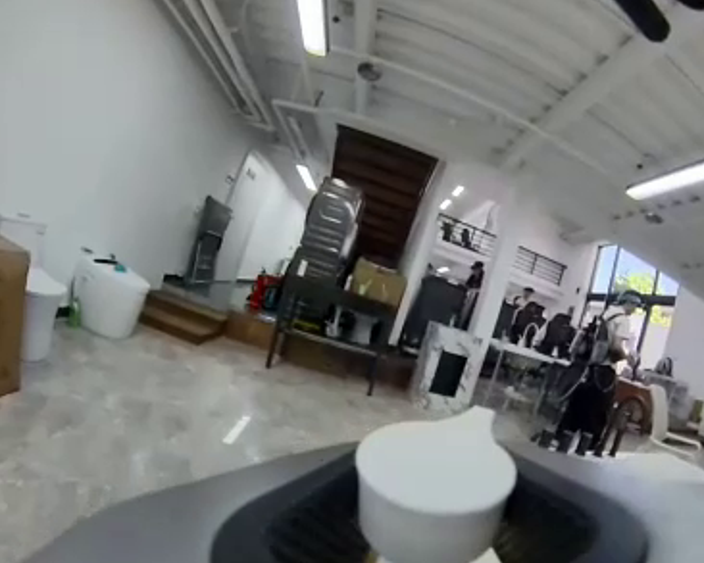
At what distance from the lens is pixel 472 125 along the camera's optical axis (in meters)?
2.629

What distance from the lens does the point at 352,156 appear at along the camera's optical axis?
3.713m

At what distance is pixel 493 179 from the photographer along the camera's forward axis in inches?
119.91

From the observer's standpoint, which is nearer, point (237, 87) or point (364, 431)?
point (364, 431)

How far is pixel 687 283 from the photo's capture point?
9.140ft

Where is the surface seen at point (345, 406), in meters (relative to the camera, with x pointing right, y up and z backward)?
(-0.077, -0.952, -2.120)

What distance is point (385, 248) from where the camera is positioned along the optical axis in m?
4.612

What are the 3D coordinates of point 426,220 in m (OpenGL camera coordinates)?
(0.857, 0.745, -3.335)

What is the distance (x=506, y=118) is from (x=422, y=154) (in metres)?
1.270

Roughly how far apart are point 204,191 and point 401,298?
8.857ft

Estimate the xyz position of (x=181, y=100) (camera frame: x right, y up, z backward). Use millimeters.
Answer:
(-1677, 1703, -2476)

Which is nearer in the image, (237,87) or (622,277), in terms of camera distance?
(237,87)

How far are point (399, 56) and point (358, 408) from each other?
292.0cm

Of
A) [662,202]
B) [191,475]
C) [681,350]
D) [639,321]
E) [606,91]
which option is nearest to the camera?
[191,475]

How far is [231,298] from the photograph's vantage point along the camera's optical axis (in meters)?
3.623

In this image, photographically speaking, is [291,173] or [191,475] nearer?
[191,475]

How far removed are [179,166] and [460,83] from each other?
2.818 m

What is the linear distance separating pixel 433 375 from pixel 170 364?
2111mm

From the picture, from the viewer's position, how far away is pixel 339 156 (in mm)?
3747

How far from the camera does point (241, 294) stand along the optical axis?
412.3 centimetres

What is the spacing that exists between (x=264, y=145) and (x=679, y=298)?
8.714 metres

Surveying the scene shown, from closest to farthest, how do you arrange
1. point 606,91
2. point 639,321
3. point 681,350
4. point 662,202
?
point 606,91 → point 662,202 → point 681,350 → point 639,321

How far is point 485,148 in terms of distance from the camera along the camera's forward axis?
2847mm
